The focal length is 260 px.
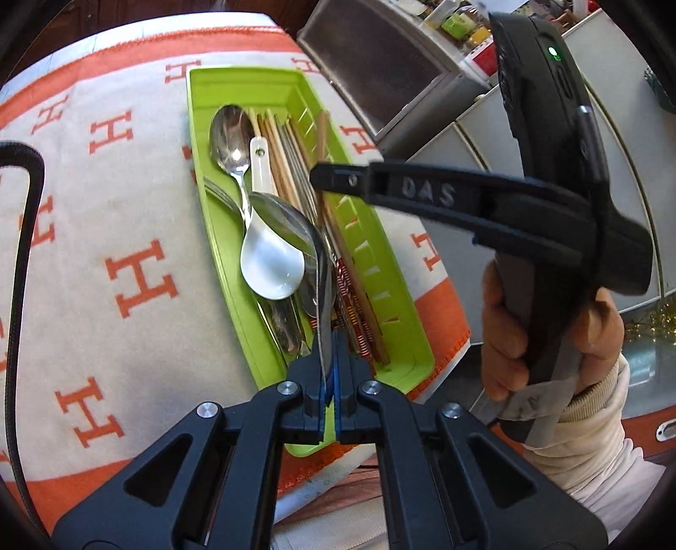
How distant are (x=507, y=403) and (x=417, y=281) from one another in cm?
16.4

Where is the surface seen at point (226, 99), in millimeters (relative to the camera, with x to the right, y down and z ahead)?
(-104, -165, 204)

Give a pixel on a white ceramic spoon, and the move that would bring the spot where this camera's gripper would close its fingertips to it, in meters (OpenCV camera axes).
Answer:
(271, 254), offset (-0.040, -0.043, 0.043)

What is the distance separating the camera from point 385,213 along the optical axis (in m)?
0.27

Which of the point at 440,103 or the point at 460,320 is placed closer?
the point at 460,320

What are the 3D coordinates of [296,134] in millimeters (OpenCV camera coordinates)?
(-34, -129, 231)

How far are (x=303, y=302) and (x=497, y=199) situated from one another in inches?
5.79

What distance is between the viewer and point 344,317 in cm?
19.5

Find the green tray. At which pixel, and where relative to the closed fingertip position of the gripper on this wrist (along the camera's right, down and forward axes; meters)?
[237, 288], offset (-0.065, -0.019, 0.043)

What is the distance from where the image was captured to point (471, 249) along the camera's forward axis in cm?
57.5

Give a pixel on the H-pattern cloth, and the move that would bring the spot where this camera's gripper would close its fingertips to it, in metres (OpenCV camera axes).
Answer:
(127,212), offset (-0.155, -0.076, 0.020)

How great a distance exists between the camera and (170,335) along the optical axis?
0.479 ft

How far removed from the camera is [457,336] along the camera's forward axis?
0.855ft

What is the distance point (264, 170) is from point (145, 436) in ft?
0.72

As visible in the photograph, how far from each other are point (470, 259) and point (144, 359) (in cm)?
65.9

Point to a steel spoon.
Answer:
(292,229)

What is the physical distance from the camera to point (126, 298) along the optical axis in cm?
13.7

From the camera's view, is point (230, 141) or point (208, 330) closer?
point (208, 330)

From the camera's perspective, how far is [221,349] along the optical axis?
0.16 m

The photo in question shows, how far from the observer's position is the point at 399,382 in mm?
163

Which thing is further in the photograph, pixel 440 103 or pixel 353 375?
pixel 440 103
